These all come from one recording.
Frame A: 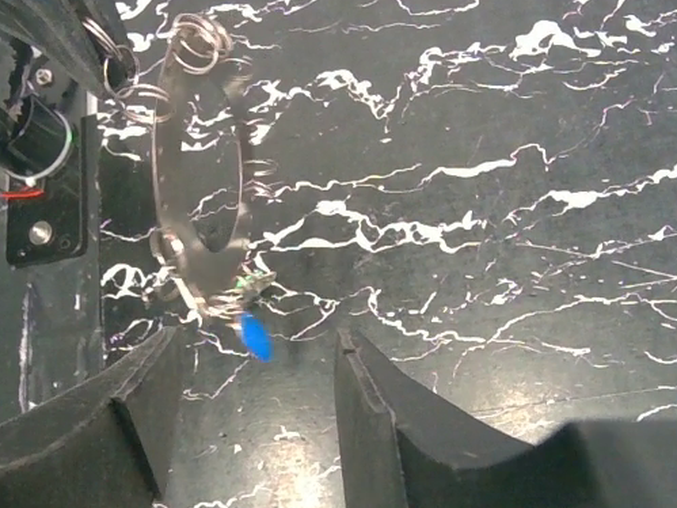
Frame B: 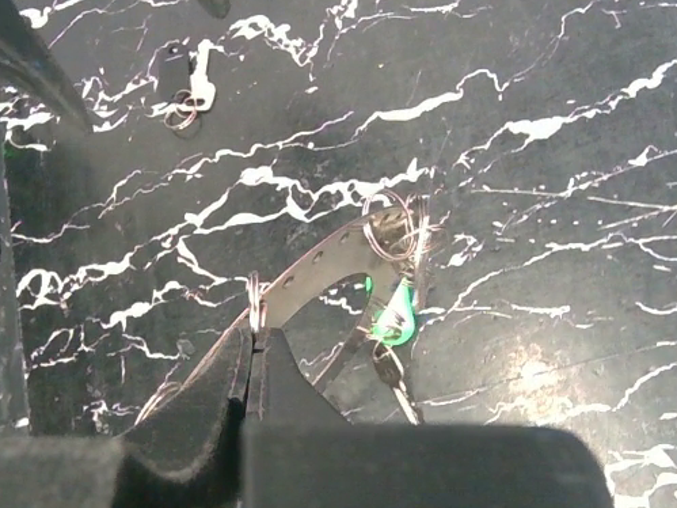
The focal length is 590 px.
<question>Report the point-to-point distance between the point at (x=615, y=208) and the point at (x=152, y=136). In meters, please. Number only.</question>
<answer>0.281</answer>
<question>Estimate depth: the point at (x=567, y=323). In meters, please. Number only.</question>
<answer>0.304</answer>
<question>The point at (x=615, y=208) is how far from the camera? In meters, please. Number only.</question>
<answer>0.313</answer>
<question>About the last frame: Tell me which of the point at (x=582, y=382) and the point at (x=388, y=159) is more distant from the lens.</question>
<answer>point at (x=388, y=159)</answer>
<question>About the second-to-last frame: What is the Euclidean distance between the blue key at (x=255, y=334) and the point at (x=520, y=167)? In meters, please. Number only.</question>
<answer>0.213</answer>
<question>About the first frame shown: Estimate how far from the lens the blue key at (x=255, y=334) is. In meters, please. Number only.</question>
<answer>0.401</answer>
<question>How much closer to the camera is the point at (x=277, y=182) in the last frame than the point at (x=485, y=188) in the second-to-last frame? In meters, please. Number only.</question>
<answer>0.054</answer>
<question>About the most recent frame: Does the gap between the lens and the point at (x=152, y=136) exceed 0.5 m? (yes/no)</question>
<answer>no</answer>
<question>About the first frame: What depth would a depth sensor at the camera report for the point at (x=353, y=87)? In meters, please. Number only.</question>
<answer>0.454</answer>
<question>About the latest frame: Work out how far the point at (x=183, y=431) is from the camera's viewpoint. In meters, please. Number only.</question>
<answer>0.078</answer>
